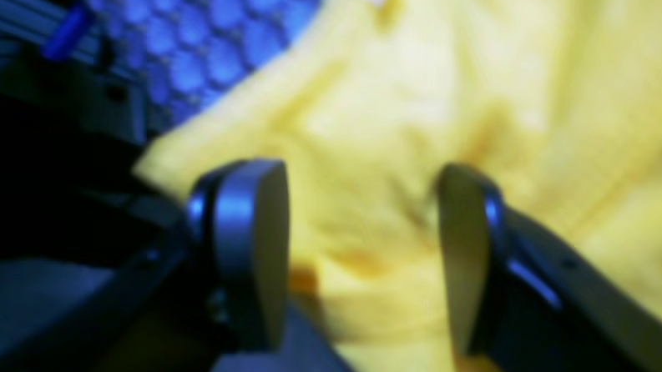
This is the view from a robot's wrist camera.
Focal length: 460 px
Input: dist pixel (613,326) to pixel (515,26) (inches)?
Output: 4.2 in
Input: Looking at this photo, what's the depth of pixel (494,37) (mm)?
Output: 142 mm
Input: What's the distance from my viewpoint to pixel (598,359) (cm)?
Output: 5.9 cm
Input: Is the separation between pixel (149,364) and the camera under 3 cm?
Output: no
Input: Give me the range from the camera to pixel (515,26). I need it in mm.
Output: 140 mm
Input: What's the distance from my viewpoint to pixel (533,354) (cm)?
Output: 7.6 cm
